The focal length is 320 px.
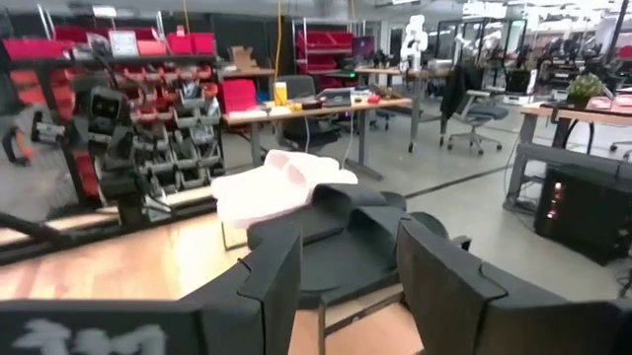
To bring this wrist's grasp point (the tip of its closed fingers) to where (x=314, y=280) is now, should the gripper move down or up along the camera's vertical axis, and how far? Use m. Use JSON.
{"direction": "down", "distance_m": 0.082}

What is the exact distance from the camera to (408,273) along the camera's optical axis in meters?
0.09

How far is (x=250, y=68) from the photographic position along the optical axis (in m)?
4.74

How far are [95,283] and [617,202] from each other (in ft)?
8.10

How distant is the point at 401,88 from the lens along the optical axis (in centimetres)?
398.2

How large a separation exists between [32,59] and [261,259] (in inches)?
111.65

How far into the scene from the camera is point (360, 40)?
4.82 meters

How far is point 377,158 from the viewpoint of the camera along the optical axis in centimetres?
377.8

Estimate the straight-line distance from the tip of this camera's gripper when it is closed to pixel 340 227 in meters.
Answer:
0.30

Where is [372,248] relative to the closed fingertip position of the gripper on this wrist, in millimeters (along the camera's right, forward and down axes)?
(53, 255, 60)

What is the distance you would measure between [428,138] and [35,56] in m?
4.15

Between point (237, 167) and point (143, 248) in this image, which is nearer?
point (143, 248)

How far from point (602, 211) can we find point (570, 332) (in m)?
2.50

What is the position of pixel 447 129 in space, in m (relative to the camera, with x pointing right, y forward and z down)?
(1.797, 4.379, -0.687)

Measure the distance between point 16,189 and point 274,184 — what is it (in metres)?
3.76

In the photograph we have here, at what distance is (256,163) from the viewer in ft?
9.60

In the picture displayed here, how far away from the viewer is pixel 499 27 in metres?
4.54

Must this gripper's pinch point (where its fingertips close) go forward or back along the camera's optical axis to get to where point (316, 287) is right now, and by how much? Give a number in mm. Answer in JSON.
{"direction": "forward", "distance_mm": 199}

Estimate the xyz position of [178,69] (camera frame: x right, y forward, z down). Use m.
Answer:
(-0.945, 2.149, -0.747)

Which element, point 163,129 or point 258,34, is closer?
point 163,129

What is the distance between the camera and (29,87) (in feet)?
7.03

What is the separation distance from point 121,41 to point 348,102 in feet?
5.53

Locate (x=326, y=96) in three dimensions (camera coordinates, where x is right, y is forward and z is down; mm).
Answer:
(76, 2742, -718)

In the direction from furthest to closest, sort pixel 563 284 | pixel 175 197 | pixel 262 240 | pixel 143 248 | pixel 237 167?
1. pixel 237 167
2. pixel 563 284
3. pixel 175 197
4. pixel 143 248
5. pixel 262 240

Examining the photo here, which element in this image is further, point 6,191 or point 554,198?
point 6,191

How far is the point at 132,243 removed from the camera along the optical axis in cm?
70.5

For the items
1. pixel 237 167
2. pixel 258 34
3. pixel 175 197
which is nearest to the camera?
pixel 175 197
